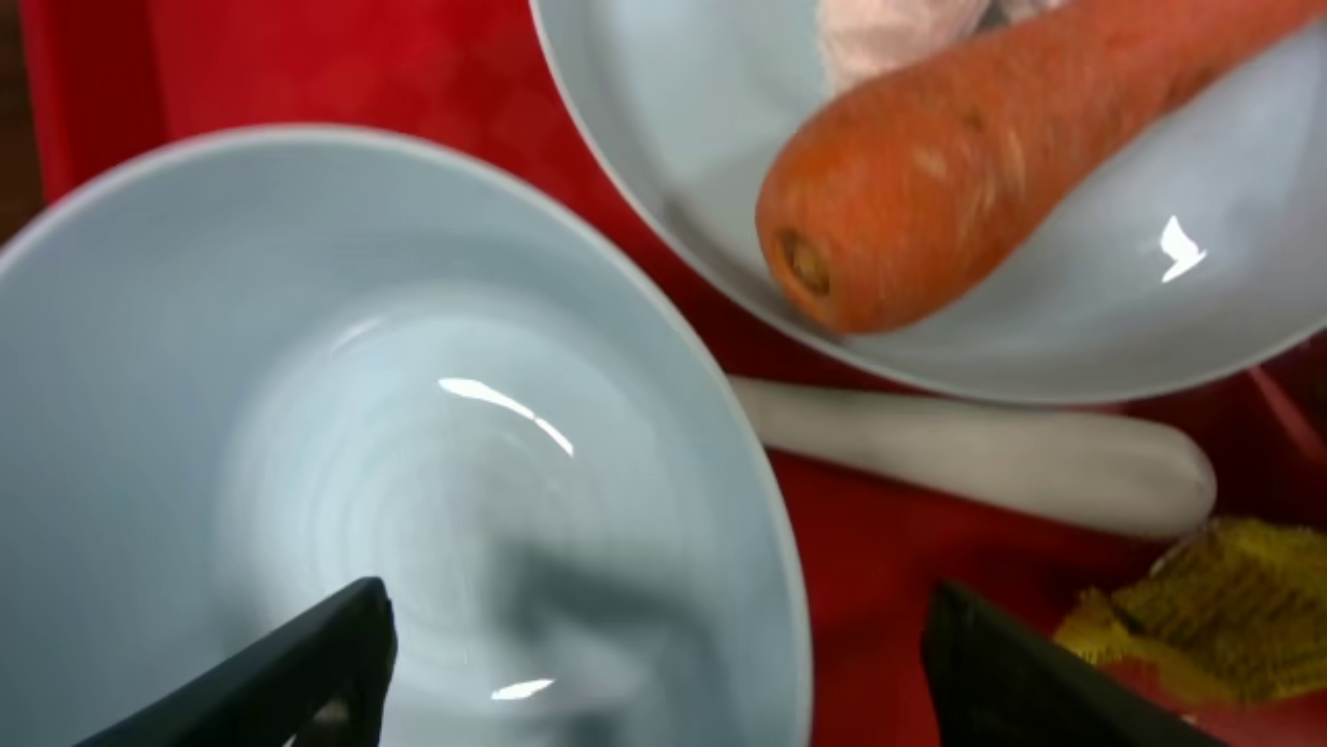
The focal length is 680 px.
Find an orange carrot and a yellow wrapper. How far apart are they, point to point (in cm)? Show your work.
Orange carrot: pixel (927, 169), depth ≈ 9.7 cm
Yellow wrapper: pixel (1224, 619), depth ≈ 9.9 cm
Gap in the image plane ≈ 8.0 cm
Depth gap = 9.9 − 9.7 = 0.2 cm
Total distance = √(gap in the image plane² + depth gap²) = √(8.0² + 0.2²) = 8.0 cm
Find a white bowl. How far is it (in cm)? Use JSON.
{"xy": [1158, 291], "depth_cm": 13.5}
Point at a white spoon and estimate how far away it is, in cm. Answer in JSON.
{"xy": [1108, 474], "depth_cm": 12.7}
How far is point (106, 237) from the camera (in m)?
0.087
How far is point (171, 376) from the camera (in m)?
0.110
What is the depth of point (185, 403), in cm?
11.4
